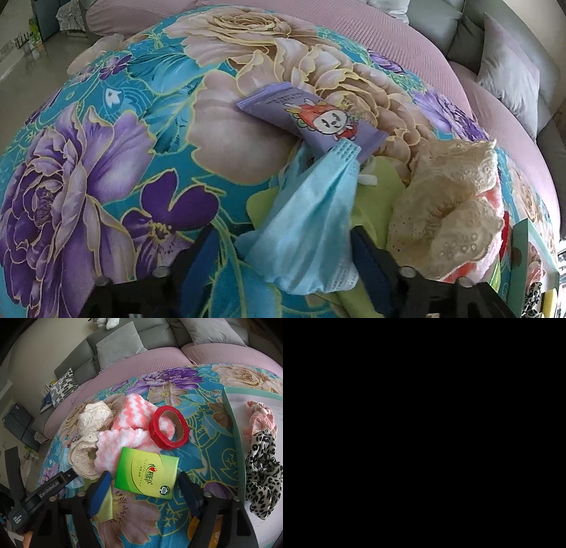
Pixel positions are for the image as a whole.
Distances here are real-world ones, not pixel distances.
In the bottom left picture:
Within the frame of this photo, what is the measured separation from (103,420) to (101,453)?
1.95 inches

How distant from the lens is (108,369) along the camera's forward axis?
0.565m

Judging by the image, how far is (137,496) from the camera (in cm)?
13.0

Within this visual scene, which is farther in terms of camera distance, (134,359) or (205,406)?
(134,359)

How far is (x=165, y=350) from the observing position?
0.449 metres

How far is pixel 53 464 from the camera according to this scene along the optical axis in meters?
0.268

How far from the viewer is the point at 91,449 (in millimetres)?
136

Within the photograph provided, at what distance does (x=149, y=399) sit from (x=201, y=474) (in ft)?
0.578

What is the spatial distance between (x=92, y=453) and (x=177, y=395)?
0.608 feet

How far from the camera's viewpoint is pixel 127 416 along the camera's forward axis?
13.3 centimetres

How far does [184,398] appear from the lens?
181 mm

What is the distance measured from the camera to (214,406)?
146 mm

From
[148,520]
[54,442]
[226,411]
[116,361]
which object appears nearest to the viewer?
[148,520]

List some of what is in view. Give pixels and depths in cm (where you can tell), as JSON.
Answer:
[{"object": "pink-and-white fluffy sock", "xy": [124, 440], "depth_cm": 12.2}, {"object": "pink scrunchie", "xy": [261, 419]}, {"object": "leopard-print scrunchie", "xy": [263, 474]}, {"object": "green tissue pack", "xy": [147, 474], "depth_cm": 10.6}]

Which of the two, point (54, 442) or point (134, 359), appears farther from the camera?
point (134, 359)

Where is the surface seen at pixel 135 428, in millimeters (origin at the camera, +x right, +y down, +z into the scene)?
(-10, -18, 131)

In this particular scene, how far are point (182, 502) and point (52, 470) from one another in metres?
0.373

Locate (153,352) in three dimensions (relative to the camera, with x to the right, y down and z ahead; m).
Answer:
(0.064, -0.545, 0.481)
